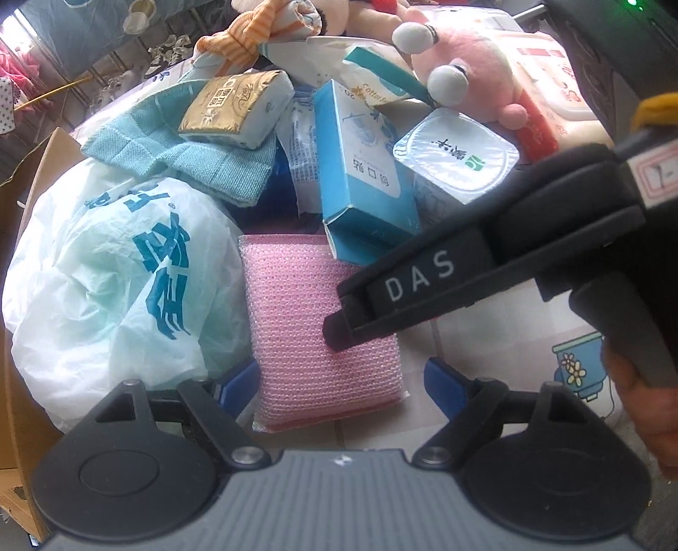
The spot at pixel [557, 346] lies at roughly 190 millimetres from the camera.
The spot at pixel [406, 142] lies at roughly 177 millimetres from the camera.
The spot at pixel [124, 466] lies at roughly 47 millimetres from the camera.
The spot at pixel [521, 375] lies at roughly 189 millimetres from the camera.
